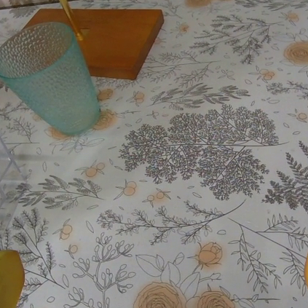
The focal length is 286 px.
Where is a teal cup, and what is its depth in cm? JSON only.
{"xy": [50, 79], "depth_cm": 24.0}
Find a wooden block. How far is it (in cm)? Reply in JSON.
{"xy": [111, 38], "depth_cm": 37.6}
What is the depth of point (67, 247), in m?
0.250
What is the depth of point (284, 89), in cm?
30.1
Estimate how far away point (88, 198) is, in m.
0.273
